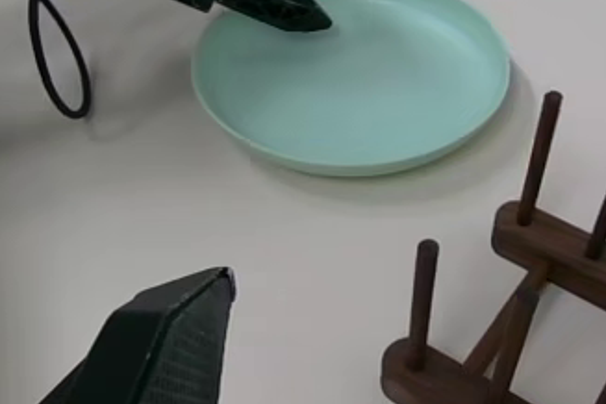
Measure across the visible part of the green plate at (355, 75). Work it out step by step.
Actual size ≈ 18.5 cm
Endpoints: (193, 75), (508, 75)
Apparent size = 508 - 193 = 315 px
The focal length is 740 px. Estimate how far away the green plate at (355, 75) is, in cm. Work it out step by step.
Distance = focal length * actual size / apparent size = 740 * 18.5 / 315 = 43.5 cm
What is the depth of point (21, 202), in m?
0.383
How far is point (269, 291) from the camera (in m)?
0.346
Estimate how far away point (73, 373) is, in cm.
7.5
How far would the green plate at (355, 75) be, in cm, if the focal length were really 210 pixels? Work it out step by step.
Distance = focal length * actual size / apparent size = 210 * 18.5 / 315 = 12.3 cm
